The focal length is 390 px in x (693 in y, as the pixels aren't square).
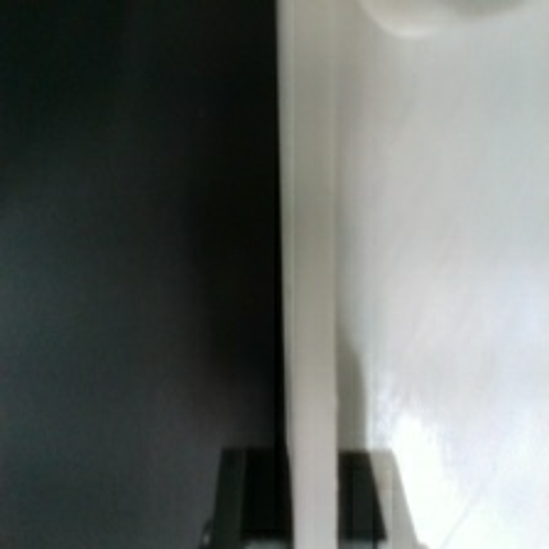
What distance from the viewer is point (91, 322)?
94 mm

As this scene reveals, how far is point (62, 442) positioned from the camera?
98 millimetres

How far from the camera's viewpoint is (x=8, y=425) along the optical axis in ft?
0.317

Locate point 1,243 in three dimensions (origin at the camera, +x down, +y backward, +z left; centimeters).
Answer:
(-0.3, -9.0, 6.5)

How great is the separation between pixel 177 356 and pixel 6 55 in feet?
0.175

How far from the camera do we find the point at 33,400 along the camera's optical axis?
96mm

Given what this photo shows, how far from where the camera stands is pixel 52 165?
0.089 meters

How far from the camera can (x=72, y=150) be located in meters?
0.089

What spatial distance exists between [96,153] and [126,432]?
4.0 cm

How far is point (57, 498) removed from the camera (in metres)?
0.100

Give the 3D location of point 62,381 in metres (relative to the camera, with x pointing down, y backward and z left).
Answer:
(0.015, -0.096, 0.053)

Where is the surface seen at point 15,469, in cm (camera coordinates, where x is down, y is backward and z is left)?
(2.9, -9.8, 6.7)

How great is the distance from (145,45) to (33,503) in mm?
72

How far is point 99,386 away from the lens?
97 mm

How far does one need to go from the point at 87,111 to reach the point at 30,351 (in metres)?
0.036

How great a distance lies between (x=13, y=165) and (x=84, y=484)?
0.047 metres

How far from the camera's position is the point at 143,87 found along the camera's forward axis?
87 mm
